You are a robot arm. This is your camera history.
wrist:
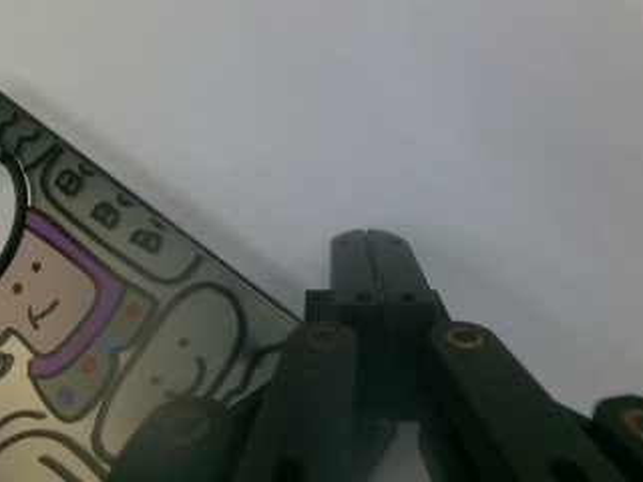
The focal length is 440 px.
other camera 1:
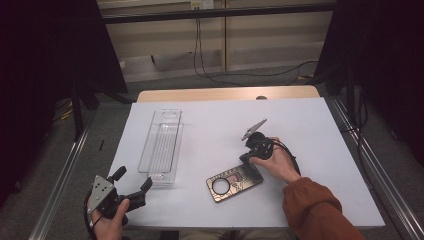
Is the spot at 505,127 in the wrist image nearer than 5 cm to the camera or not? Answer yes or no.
no
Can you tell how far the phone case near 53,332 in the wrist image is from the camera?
9.7 cm
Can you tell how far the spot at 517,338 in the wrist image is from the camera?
10.2 cm
